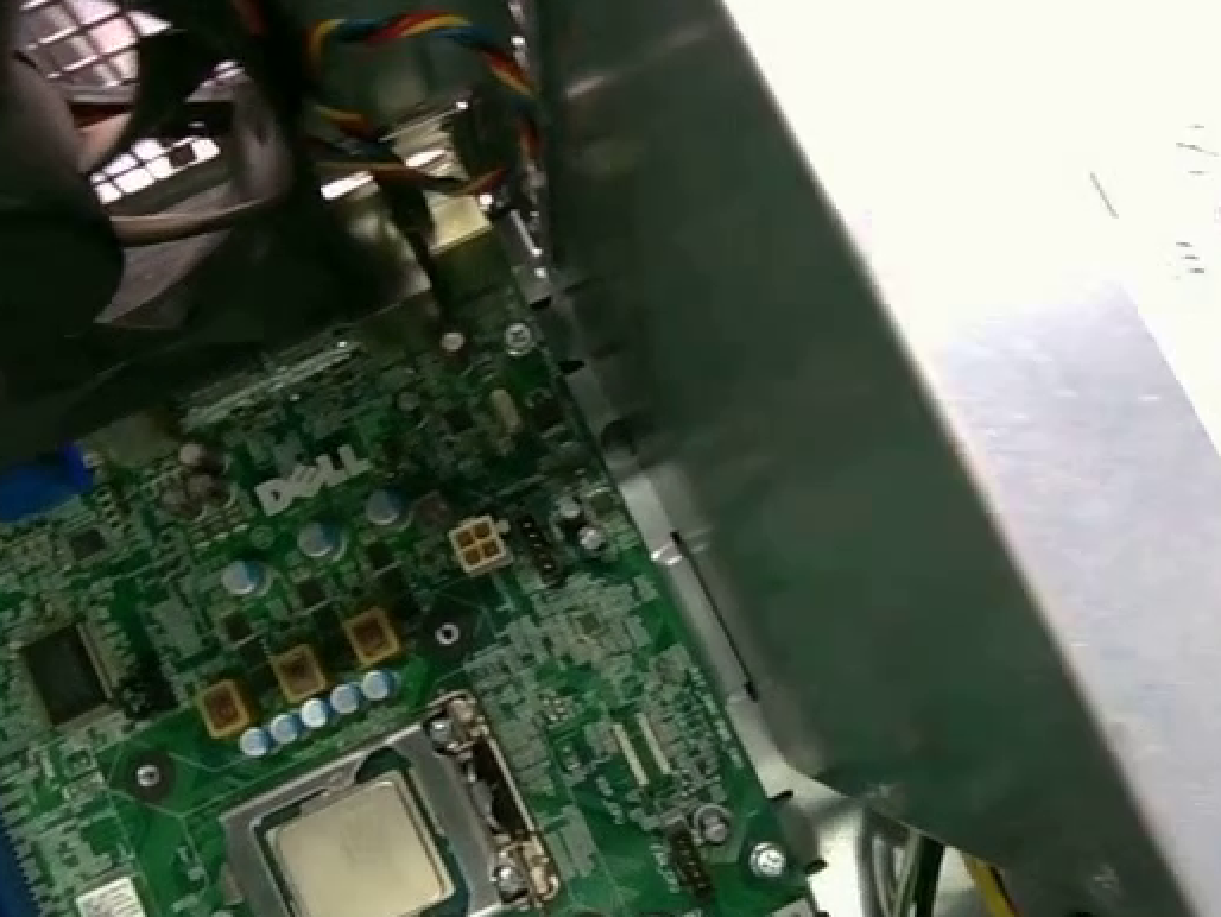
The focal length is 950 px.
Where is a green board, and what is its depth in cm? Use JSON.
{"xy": [564, 640], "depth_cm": 21.5}
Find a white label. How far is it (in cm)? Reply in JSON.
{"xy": [110, 908], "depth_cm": 20.9}
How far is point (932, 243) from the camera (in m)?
0.076
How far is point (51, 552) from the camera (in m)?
0.217
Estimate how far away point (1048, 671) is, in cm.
7.6
